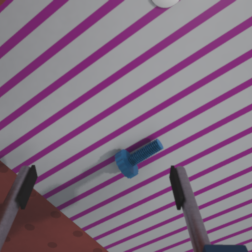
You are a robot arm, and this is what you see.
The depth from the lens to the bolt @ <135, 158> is 0.19 metres.
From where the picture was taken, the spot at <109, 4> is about 0.15 metres away.
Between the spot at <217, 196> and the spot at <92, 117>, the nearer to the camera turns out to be the spot at <92, 117>.
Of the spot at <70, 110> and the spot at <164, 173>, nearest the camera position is the spot at <70, 110>.
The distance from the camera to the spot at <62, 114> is 0.19 metres.
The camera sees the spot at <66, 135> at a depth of 0.20 metres.
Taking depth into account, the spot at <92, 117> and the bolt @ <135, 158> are 0.05 metres apart.
